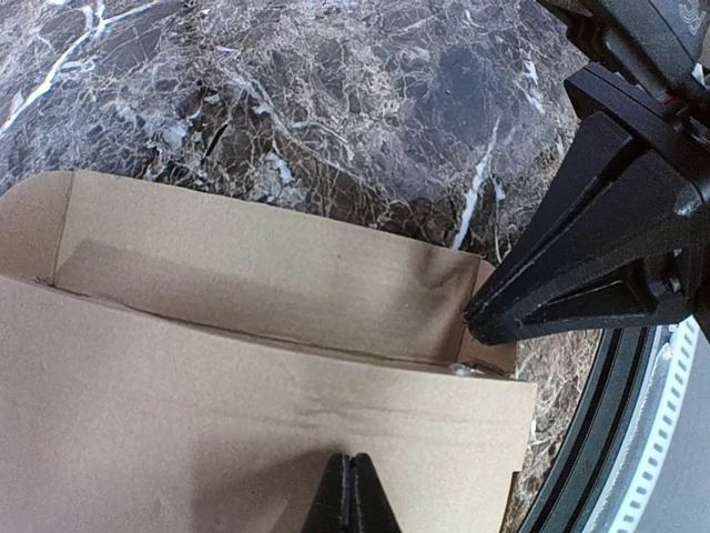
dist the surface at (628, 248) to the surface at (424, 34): 17.4 cm.
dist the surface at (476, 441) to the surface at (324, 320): 7.1 cm.
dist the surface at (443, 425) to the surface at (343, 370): 3.5 cm.
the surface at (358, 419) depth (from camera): 9.7 cm.
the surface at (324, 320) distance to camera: 14.4 cm.
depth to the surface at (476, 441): 10.4 cm.
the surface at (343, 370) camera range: 9.8 cm.
